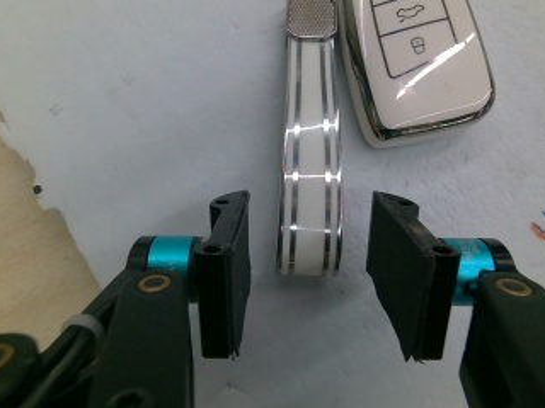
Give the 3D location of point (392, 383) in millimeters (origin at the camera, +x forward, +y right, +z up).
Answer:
(116, 38, -57)

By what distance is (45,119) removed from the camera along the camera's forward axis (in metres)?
0.126

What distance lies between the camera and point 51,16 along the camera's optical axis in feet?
0.429

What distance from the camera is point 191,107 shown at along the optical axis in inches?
4.98

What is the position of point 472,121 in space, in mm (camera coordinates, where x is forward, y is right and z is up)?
(112, 61, 25)

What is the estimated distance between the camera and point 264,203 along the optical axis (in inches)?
4.82

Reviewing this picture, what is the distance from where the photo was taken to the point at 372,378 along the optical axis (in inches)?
4.57

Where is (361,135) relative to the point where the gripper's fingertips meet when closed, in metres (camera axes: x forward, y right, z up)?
(0.012, 0.020, 0.031)

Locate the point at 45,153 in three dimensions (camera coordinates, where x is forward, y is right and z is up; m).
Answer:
(0.125, -0.077, 0.017)

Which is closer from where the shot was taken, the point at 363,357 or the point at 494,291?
the point at 494,291

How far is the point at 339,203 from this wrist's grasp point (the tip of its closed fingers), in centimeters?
1.3

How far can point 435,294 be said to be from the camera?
0.068 meters

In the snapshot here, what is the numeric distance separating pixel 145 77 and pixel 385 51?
0.263ft

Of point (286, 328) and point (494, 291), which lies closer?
point (494, 291)

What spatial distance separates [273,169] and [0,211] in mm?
96

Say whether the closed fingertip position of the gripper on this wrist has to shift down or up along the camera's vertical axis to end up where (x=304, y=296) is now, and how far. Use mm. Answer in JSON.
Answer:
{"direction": "down", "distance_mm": 22}

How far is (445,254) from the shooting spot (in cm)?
7.0

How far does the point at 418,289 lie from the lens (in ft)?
0.232

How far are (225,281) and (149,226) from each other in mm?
59

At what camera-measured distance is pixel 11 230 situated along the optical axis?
0.127 metres

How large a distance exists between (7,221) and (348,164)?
0.119 metres

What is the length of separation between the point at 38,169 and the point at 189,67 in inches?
2.44

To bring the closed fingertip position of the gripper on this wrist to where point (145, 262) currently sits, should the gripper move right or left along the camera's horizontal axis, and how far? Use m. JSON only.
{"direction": "left", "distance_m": 0.037}

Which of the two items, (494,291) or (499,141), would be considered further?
(499,141)

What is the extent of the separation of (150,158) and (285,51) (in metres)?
0.059
